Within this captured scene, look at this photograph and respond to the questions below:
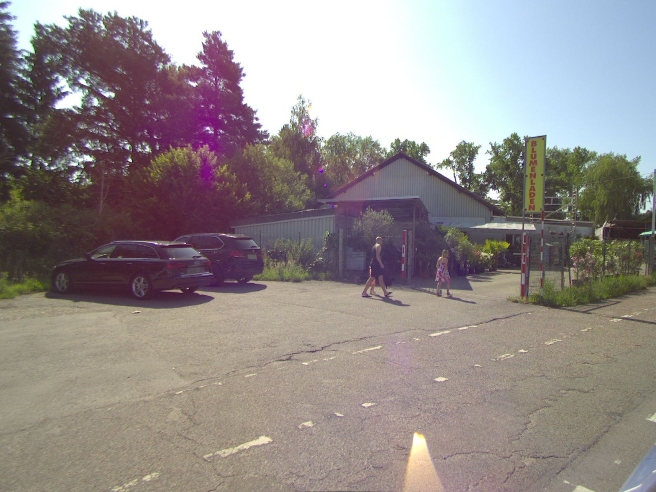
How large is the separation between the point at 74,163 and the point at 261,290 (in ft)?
67.9

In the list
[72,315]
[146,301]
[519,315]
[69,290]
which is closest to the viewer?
[72,315]

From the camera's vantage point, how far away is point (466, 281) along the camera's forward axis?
16.4 m

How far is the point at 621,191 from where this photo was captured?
145 ft

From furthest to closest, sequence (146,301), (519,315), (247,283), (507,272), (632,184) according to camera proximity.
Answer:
(632,184) > (507,272) > (247,283) > (146,301) > (519,315)

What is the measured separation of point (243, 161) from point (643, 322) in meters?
20.9

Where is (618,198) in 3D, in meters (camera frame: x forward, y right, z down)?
(44.22, 32.44, -5.15)

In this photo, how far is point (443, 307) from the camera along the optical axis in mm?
9889

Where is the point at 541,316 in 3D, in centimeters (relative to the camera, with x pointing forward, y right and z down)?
(879, 470, 150)

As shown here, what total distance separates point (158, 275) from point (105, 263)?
75.3 inches

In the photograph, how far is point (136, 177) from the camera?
19.2 m

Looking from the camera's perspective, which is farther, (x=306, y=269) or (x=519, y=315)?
(x=306, y=269)

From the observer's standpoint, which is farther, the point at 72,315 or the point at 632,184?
the point at 632,184

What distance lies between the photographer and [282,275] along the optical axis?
1601cm

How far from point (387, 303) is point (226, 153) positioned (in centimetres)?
2202

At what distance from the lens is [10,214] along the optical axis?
13194 millimetres

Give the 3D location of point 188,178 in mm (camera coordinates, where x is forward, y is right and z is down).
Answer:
(19116, -6445, -3021)

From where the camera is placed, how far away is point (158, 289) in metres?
10.2

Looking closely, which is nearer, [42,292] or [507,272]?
[42,292]

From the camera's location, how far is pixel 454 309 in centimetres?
972

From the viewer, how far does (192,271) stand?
10.6 metres

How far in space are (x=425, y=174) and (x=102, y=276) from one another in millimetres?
25843

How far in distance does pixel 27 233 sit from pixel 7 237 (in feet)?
1.92
